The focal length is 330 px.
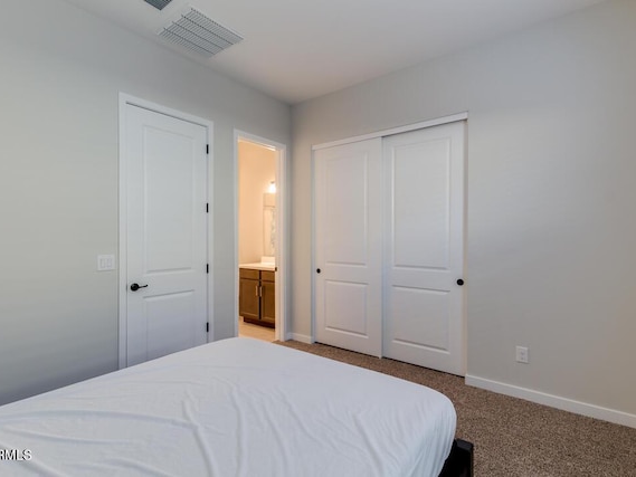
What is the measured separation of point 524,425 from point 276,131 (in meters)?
3.44

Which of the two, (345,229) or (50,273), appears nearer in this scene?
(50,273)

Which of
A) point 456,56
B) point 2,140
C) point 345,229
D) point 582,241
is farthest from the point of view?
point 345,229

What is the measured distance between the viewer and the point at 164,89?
8.97 ft

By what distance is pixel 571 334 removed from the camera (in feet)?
7.94

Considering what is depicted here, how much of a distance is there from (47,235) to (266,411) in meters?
1.90

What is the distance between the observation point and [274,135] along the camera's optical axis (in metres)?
3.78

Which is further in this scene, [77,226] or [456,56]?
[456,56]

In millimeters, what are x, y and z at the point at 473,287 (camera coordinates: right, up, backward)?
(1286, -408, -2817)

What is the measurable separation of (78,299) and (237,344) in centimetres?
121

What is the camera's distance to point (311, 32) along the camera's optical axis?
2.57 meters

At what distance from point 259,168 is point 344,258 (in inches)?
101

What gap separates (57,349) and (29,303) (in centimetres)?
35

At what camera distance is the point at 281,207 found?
12.8ft

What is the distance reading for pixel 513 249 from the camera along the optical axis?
2.63 metres

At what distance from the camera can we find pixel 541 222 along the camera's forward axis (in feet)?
8.25

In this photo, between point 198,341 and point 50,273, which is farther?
point 198,341

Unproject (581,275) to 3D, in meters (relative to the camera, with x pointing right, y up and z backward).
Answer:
(1.83, -0.26, -2.39)

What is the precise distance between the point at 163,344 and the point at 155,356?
4.2 inches

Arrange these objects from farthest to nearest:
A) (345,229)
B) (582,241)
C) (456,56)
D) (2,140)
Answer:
(345,229) > (456,56) > (582,241) > (2,140)

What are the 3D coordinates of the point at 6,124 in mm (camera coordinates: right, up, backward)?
(-1859, 679, -1931)

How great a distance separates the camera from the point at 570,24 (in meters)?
2.41

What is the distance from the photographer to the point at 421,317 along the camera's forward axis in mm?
3172
